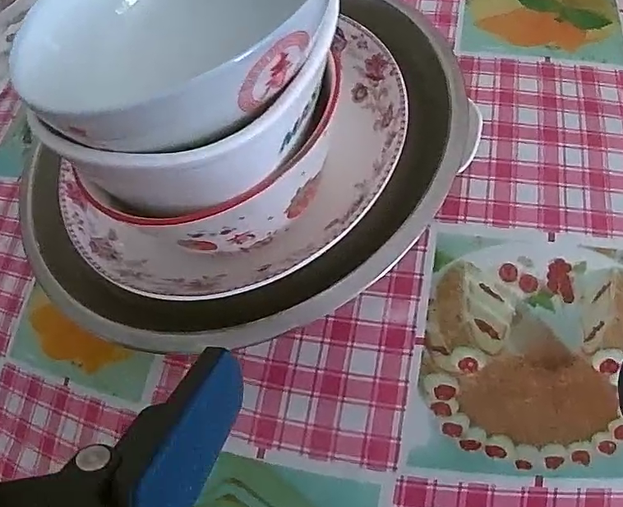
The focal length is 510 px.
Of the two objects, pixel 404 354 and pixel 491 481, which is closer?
pixel 491 481

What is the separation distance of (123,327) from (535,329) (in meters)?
0.180

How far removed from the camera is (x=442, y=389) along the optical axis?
0.705ft

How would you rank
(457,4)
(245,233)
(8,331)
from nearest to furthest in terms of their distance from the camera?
1. (245,233)
2. (8,331)
3. (457,4)

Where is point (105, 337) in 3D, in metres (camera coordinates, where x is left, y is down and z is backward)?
(0.085, 0.034, -0.192)

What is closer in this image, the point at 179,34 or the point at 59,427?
the point at 179,34

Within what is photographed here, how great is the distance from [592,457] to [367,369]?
11.0 cm

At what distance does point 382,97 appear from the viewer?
0.236m

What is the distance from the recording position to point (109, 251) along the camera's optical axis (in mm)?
226

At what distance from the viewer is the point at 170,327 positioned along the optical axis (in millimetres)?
189

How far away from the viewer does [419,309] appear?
234 mm

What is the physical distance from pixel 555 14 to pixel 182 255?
28.7cm

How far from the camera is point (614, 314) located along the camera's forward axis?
20.7 centimetres

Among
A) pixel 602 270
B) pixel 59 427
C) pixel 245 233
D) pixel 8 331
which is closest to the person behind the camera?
pixel 245 233

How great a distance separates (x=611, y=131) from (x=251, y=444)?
0.257 meters

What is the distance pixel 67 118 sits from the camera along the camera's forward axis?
0.396ft

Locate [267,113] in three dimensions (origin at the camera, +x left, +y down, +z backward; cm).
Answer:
(1.3, -3.9, -14.0)

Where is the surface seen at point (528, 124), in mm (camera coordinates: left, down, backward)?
(-122, -73, -261)

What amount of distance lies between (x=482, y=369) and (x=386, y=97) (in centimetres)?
13.6

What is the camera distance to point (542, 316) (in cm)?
21.6

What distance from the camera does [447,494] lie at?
0.638ft

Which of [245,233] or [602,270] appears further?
[602,270]

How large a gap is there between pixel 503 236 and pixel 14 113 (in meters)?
0.415
